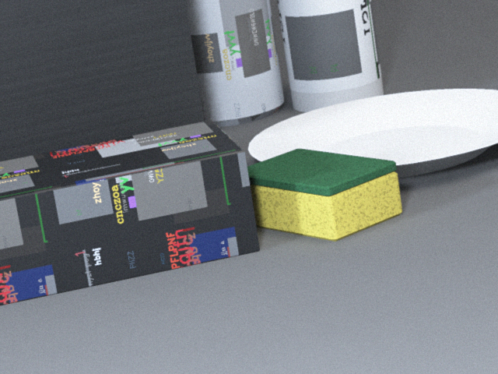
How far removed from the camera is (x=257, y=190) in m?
1.136

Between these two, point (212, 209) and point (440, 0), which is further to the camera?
point (440, 0)

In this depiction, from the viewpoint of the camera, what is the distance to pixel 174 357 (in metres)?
0.950

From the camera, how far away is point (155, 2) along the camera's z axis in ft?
4.065

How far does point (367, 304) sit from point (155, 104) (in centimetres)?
31.7

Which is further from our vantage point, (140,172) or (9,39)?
(9,39)

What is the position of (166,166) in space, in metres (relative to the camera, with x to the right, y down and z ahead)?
(-0.046, -0.012, 1.078)

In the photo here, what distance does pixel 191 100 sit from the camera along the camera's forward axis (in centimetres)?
126.0

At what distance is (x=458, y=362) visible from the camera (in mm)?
885

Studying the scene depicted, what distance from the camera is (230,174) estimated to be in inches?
42.78

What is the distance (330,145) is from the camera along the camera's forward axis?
130.0cm

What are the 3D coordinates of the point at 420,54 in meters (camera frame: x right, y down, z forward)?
(0.140, -0.109, 1.565)

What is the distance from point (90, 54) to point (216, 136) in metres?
0.143

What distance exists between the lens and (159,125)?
1256mm

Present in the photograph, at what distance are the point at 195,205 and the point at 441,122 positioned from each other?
11.07 inches

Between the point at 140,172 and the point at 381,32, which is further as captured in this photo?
the point at 381,32

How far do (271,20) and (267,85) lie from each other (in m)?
0.049

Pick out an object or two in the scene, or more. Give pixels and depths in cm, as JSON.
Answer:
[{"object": "plate", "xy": [394, 129], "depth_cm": 131.5}]
